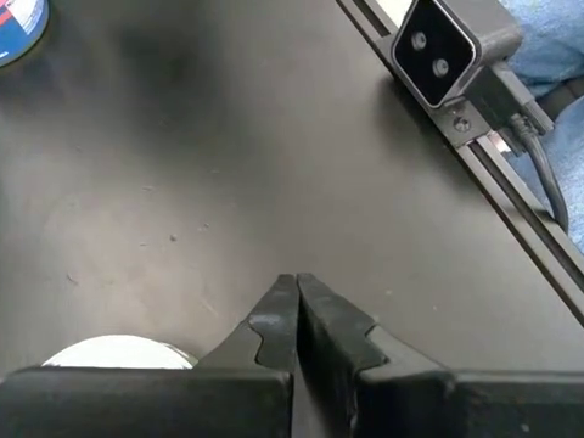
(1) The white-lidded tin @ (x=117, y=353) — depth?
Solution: Close to 14.6 centimetres.
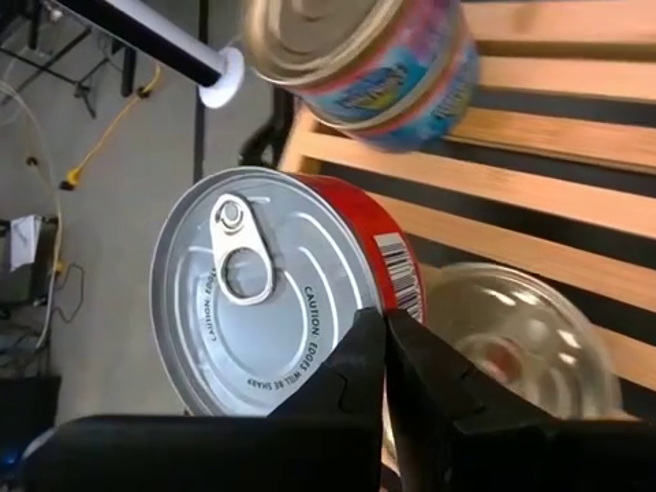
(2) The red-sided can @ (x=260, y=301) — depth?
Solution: Close to 13.2 centimetres.
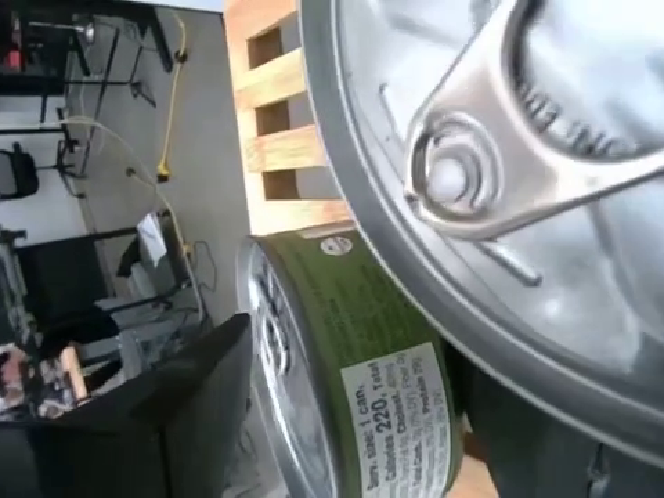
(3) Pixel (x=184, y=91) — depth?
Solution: Close to 230.3 centimetres.
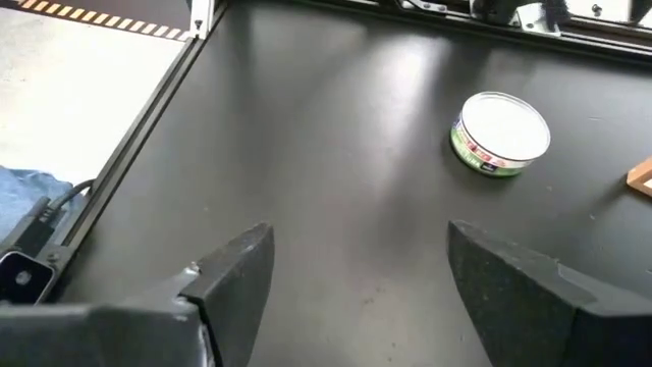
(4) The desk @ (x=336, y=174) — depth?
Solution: Close to 31.3 centimetres.
